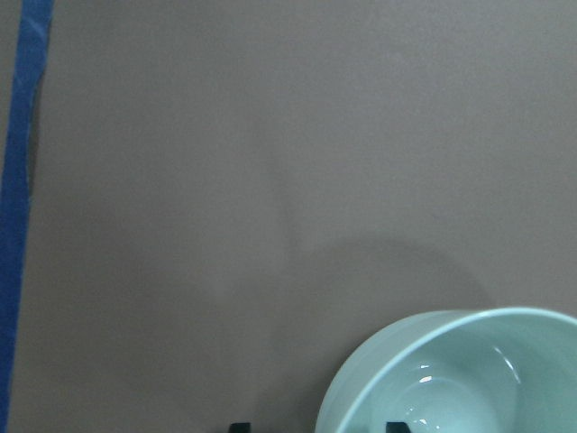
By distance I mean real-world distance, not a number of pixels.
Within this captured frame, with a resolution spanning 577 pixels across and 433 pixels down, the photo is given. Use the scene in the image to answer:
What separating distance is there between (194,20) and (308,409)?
5.84 inches

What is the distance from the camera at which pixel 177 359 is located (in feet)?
0.494

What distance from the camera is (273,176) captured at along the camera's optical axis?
0.506 ft

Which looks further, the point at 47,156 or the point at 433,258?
the point at 433,258

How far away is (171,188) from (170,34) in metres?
0.054

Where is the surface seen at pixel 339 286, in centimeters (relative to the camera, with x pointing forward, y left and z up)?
(15.9, -1.9, -2.6)

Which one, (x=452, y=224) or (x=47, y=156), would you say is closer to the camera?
(x=47, y=156)

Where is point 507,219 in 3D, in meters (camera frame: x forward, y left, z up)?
(0.169, -0.088, 0.000)

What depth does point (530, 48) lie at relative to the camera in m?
0.169

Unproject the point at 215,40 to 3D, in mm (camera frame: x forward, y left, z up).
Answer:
(150, 26, 64)

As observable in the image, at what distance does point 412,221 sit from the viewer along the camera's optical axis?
16.3 centimetres

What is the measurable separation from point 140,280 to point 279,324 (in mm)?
53

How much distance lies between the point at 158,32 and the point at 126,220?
6.7 cm

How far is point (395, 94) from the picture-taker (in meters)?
0.161

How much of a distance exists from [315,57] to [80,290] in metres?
0.118

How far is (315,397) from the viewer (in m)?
0.159

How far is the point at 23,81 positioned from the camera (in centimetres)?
14.0

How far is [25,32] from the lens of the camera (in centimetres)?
14.0

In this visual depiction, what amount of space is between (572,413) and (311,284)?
0.105 metres

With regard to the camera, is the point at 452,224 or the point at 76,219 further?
the point at 452,224

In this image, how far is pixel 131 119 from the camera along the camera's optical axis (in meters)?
0.146
